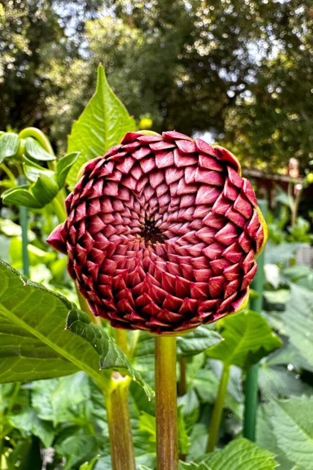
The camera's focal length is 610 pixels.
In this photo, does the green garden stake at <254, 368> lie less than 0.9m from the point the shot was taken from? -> yes
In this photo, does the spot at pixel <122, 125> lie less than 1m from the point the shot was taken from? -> yes
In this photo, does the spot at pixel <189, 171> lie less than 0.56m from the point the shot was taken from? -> yes
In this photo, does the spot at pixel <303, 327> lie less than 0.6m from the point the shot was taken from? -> no
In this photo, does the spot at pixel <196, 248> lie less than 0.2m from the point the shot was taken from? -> no
